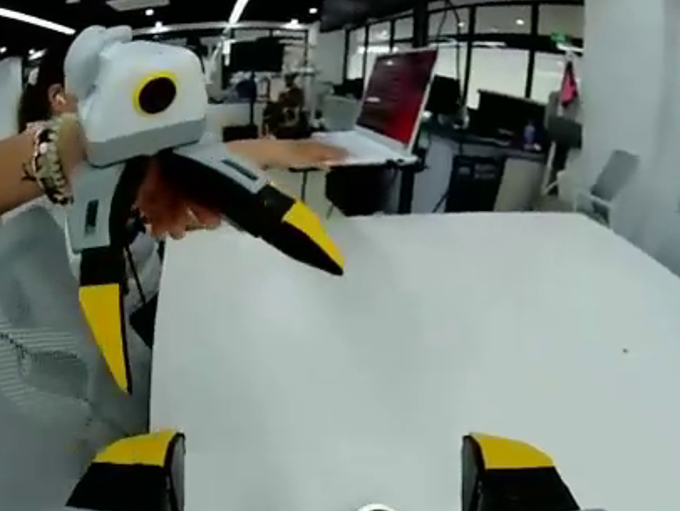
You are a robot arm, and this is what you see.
[INFO] point (431, 263) camera depth: 0.545m
[INFO] point (215, 444) range from camera: 0.240m
[INFO] distance from camera to point (417, 454): 0.254m
[INFO] Euclidean distance point (62, 441) to point (417, 454): 0.285m
[INFO] depth separation point (62, 441) to point (314, 371): 0.147m
[INFO] distance camera to point (615, 265): 0.648m
